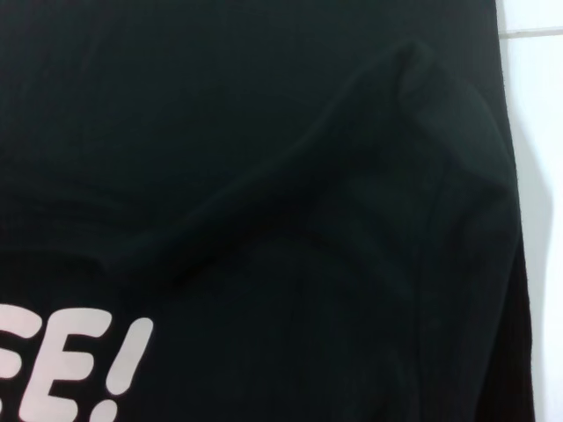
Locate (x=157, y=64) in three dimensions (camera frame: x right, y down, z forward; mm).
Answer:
(-84, -95, 346)

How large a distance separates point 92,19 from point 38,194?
0.148 meters

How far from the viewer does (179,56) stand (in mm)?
344

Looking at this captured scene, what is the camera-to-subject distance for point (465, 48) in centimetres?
28.7

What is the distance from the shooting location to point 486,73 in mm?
276

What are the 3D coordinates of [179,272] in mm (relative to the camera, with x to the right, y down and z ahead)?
(-53, 30, 264)

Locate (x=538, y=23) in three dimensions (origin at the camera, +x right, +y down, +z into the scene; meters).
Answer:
(0.132, -0.100, 0.283)

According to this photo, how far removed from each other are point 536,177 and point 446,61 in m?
0.080

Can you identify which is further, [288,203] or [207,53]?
[207,53]

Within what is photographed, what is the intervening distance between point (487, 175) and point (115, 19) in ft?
0.915

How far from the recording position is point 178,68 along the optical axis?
34.0 centimetres

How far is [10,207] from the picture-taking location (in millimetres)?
315

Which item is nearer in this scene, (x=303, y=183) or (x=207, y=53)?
(x=303, y=183)

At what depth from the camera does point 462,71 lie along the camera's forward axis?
11.02 inches

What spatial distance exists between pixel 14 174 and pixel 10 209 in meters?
0.025

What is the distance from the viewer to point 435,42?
0.966 ft

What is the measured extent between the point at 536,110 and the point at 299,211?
124mm

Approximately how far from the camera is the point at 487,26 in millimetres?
290

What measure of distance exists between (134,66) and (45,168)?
87 mm

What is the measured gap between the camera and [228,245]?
263 millimetres
